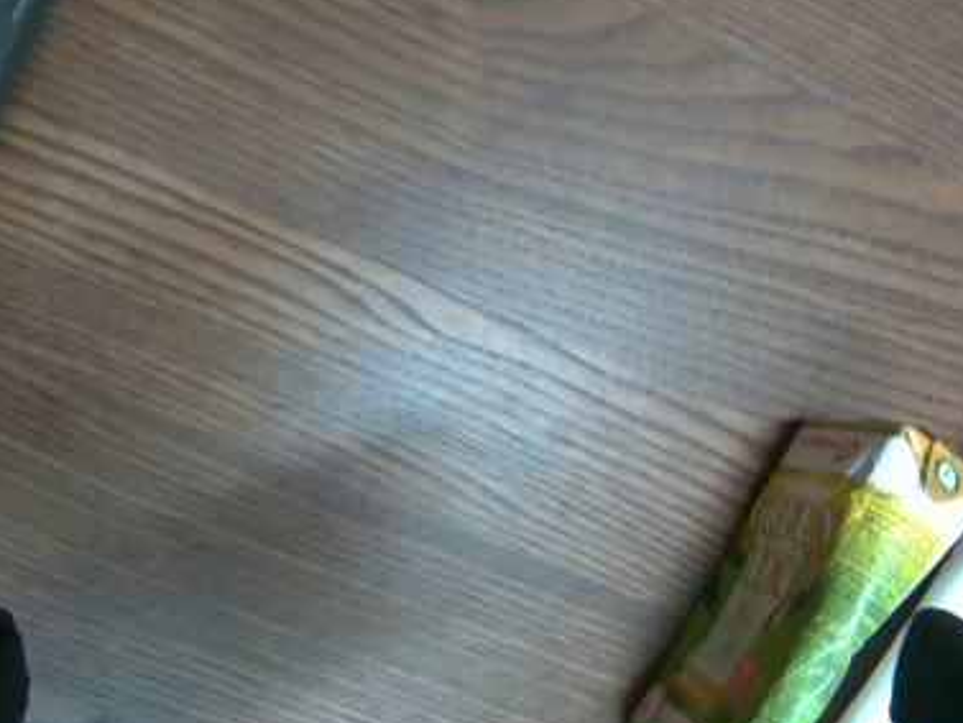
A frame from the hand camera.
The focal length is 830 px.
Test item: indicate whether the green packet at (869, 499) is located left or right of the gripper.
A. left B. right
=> B. right
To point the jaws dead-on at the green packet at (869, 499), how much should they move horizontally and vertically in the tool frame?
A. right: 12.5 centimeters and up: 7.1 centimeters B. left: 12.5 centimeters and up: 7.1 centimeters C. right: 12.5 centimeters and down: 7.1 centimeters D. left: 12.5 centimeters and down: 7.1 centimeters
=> C. right: 12.5 centimeters and down: 7.1 centimeters
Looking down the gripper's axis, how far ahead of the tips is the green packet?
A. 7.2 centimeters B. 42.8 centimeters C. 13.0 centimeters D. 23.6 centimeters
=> C. 13.0 centimeters
